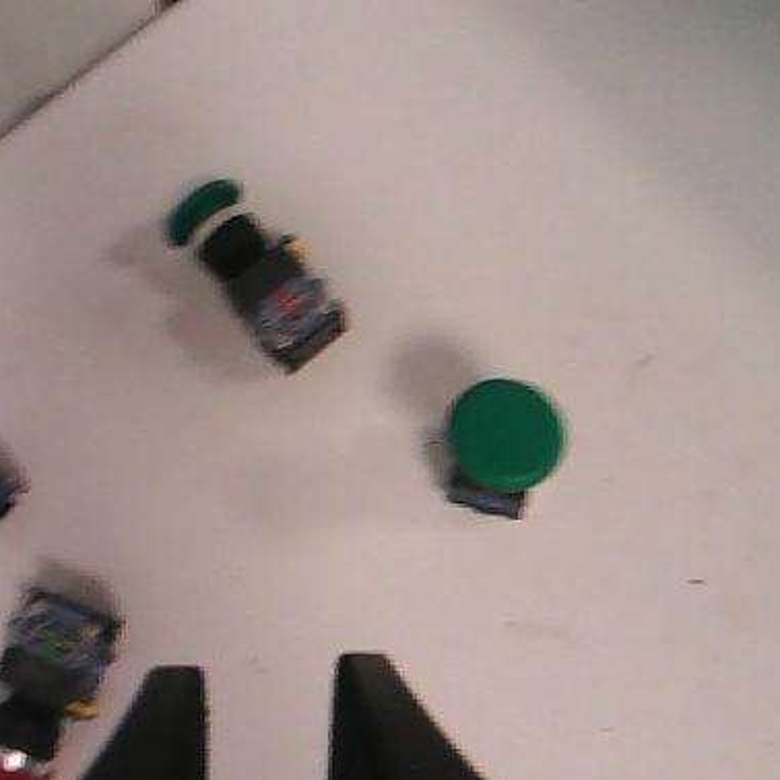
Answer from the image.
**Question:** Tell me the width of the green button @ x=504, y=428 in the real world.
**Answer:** 3.7cm

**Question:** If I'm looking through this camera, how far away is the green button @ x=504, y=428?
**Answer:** 33.1cm

